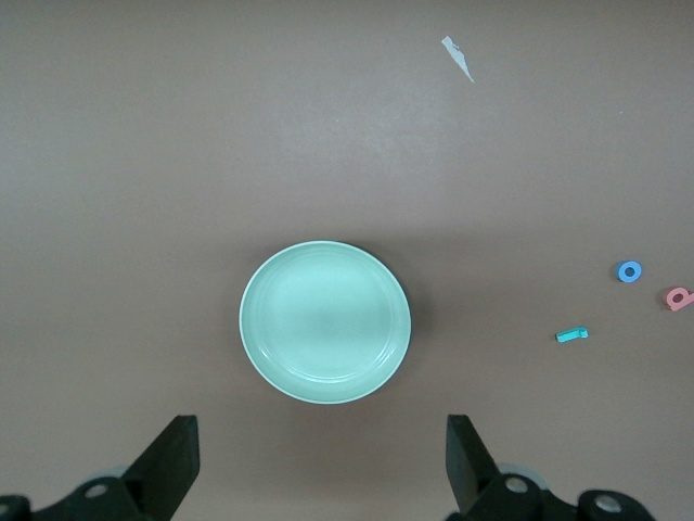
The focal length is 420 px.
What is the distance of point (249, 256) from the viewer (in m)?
0.500

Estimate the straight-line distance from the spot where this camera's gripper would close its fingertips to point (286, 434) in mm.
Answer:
419

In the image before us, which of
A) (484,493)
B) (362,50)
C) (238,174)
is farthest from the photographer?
(238,174)

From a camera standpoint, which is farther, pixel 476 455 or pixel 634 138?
pixel 634 138

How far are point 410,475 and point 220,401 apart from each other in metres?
0.266

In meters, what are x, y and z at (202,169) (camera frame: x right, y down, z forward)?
(-0.170, -0.110, 0.482)

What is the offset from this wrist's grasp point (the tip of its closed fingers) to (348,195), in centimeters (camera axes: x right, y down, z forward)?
(0.8, -14.1, 31.5)

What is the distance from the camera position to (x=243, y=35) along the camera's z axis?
1.475 feet

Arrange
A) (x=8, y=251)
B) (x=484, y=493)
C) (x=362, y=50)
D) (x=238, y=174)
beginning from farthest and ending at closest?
(x=8, y=251)
(x=238, y=174)
(x=362, y=50)
(x=484, y=493)

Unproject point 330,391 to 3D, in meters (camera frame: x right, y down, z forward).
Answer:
(-0.025, 0.153, 0.511)

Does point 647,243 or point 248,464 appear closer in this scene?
point 647,243

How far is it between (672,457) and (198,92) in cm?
71.8

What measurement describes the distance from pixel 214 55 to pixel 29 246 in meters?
0.326

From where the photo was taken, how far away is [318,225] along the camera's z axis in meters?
0.488

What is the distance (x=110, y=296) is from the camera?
1.707ft

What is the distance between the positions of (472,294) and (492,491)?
15.93 inches

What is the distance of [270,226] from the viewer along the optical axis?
49.1 centimetres

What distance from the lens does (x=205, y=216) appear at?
0.493m

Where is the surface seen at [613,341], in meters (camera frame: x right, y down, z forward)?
(0.312, 0.090, 0.495)

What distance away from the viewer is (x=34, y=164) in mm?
491

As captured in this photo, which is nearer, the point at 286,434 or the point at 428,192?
the point at 428,192

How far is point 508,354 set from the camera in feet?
1.659

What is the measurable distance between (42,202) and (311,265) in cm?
33.3

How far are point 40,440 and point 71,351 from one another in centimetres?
14.4

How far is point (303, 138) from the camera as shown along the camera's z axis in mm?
468

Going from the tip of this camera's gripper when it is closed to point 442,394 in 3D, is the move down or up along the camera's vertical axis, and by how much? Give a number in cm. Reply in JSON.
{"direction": "down", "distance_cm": 9.8}

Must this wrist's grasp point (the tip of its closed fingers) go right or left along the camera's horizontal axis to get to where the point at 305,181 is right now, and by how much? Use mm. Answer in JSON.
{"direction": "left", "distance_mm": 41}
